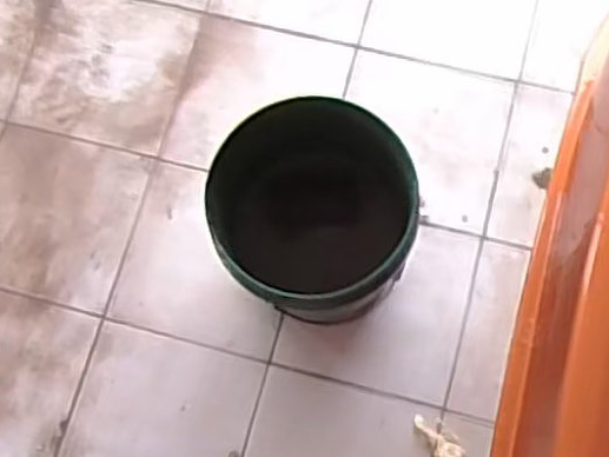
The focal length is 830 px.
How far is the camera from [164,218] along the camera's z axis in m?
1.452

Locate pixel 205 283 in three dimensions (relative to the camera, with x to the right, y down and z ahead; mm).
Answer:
(-169, 94, 1417)

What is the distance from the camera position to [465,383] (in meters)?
1.353

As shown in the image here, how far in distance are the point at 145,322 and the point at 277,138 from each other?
38.6cm

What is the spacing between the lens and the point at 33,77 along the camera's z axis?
1540mm

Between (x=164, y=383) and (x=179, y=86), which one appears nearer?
(x=164, y=383)

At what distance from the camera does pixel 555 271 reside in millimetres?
1006

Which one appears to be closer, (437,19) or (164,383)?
(164,383)

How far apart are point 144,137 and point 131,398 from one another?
46.5cm

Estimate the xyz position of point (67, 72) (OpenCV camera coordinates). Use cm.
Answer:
(-44.0, -29.0, 154.4)

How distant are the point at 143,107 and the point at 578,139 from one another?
80.9cm

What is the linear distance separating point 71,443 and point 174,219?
41.0cm

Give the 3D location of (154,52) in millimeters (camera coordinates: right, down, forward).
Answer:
(-280, -330, 1556)

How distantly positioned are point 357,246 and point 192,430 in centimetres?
41.2

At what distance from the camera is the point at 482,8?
1538 millimetres

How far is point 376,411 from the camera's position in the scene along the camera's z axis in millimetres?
1352

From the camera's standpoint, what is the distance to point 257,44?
1.537 metres

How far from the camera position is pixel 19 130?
1511 mm

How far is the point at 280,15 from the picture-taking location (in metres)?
1.543

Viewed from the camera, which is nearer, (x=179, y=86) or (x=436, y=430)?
(x=436, y=430)

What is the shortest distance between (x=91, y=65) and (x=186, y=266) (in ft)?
1.435
